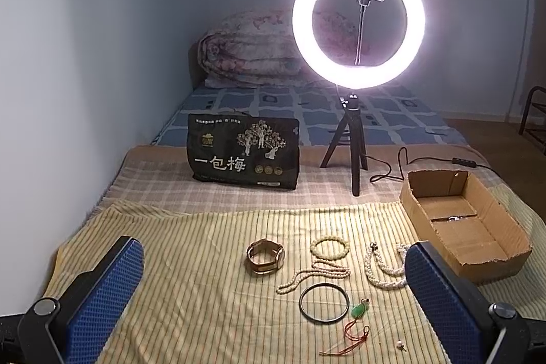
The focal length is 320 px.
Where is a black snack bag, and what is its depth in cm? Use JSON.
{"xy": [244, 154], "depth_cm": 64.7}
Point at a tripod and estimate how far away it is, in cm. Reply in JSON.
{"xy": [353, 129], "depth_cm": 63.6}
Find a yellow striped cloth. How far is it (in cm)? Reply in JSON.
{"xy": [194, 340], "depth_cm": 34.6}
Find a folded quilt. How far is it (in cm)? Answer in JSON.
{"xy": [250, 44], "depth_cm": 128.3}
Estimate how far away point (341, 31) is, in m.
1.252
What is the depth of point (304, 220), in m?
0.563
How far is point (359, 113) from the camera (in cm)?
63.4
